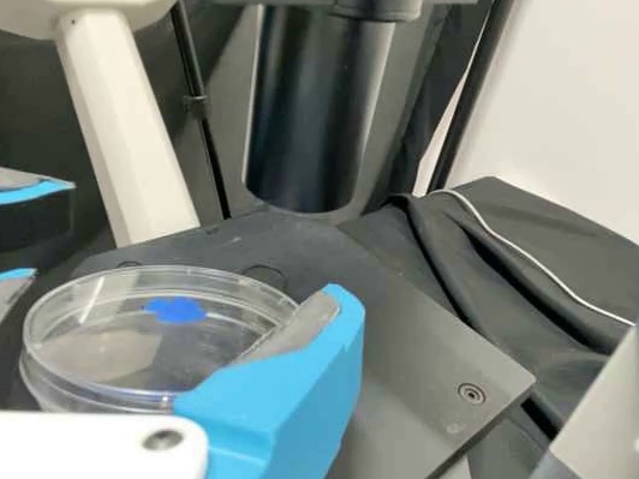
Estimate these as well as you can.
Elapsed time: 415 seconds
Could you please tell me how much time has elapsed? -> The elapsed time is 415 seconds.
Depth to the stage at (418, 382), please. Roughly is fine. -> The stage at (418, 382) sits 10 in from the camera.
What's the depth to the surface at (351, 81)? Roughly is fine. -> The distance between the lens and the surface at (351, 81) is 7 in.
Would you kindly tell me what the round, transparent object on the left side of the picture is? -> A clear petri dish
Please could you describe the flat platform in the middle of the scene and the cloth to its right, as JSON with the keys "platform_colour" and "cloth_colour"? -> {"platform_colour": "dark grey", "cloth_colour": "black"}
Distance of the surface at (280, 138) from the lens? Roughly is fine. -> The camera is separated from the surface at (280, 138) by 7 in.
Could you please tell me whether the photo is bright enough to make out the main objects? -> Yes, the photo is lit well enough to make out the main objects clearly.
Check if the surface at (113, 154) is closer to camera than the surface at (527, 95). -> yes
